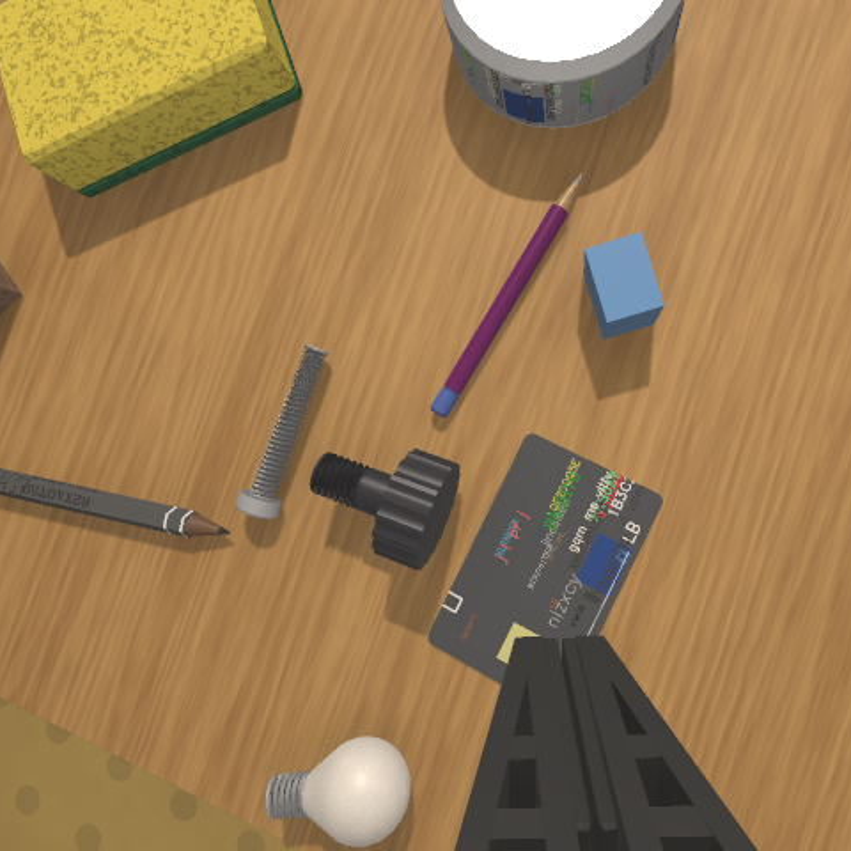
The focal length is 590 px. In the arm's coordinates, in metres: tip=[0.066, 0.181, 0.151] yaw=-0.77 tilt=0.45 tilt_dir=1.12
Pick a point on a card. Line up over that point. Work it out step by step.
Card: pixel (545, 557)
Spot straight below the gripper: (565, 559)
Error right in the image ≈ -0.007 m
Error up in the image ≈ 0.000 m
Image right, in the arm's axes = (cos(yaw), sin(yaw)) = (cos(-0.77), sin(-0.77)) = (0.718, -0.696)
Image up, in the arm's axes = (-sin(yaw), cos(yaw)) = (0.696, 0.718)
Move = error right × image right + error up × image up = -0.007 × (0.718, -0.696) + 0.000 × (0.696, 0.718) = (-0.005, 0.005) m
New position = tip + move = (0.066, 0.181) + (-0.005, 0.005) = (0.061, 0.186) m
Distance to move = √((-0.005)² + 0.005²) = 0.007 m
Lined up before the move (within 0.02 m)? 0.007 < 0.02, so yes
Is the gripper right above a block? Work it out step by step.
Block: pixel (623, 286)
Spot straight below the gripper: (565, 559)
Error right in the image ≈ 0.022 m
Error up in the image ≈ 0.091 m
Image right, in the arm's axes = (cos(yaw), sin(yaw)) = (cos(-0.77), sin(-0.77)) = (0.718, -0.696)
Image up, in the arm's axes = (-sin(yaw), cos(yaw)) = (0.696, 0.718)
Move = error right × image right + error up × image up = 0.022 × (0.718, -0.696) + 0.091 × (0.696, 0.718) = (0.079, 0.050) m
New position = tip + move = (0.066, 0.181) + (0.079, 0.050) = (0.145, 0.231) m
Distance to move = √(0.079² + 0.050²) = 0.093 m
Lined up (within 0.02 m)? 0.093 ≥ 0.02, so no
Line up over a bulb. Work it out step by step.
Bulb: pixel (348, 791)
Spot straight below the gripper: (565, 559)
Error right in the image ≈ -0.070 m
Error up in the image ≈ -0.069 m
Image right, in the arm's axes = (cos(yaw), sin(yaw)) = (cos(-0.77), sin(-0.77)) = (0.718, -0.696)
Image up, in the arm's axes = (-sin(yaw), cos(yaw)) = (0.696, 0.718)
Move = error right × image right + error up × image up = -0.070 × (0.718, -0.696) + (-0.069) × (0.696, 0.718) = (-0.098, -0.001) m
New position = tip + move = (0.066, 0.181) + (-0.098, -0.001) = (-0.032, 0.180) m
Distance to move = √((-0.098)² + (-0.001)²) = 0.098 m
Lined up before the move (within 0.02 m)? 0.098 ≥ 0.02, so no
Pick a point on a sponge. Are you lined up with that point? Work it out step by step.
Sponge: pixel (135, 80)
Spot straight below the gripper: (565, 559)
Error right in the image ≈ -0.153 m
Error up in the image ≈ 0.178 m
Image right, in the arm's axes = (cos(yaw), sin(yaw)) = (cos(-0.77), sin(-0.77)) = (0.718, -0.696)
Image up, in the arm's axes = (-sin(yaw), cos(yaw)) = (0.696, 0.718)
Move = error right × image right + error up × image up = -0.153 × (0.718, -0.696) + 0.178 × (0.696, 0.718) = (0.014, 0.234) m
New position = tip + move = (0.066, 0.181) + (0.014, 0.234) = (0.080, 0.415) m
Distance to move = √(0.014² + 0.234²) = 0.234 m
Lined up (within 0.02 m)? 0.234 ≥ 0.02, so no
